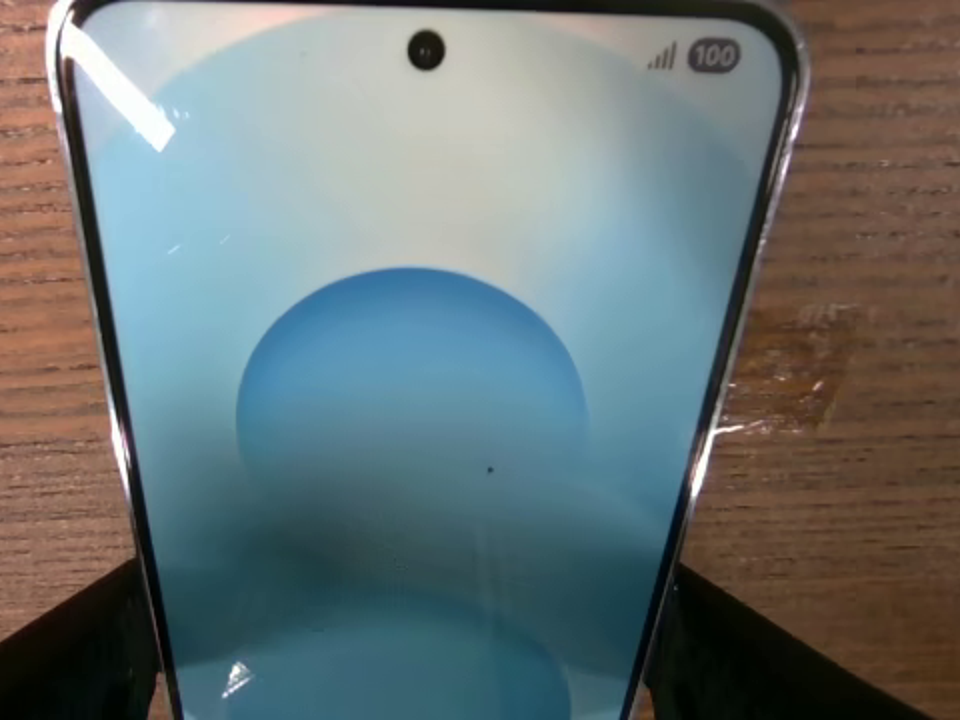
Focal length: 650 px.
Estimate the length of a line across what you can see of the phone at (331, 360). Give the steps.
True span ≈ 7.2 cm
Edges: (105, 360), (729, 360)
Span in pixels = 729 − 105 = 624 px
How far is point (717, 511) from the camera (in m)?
0.095
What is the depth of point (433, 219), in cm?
6.9
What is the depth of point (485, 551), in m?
0.084
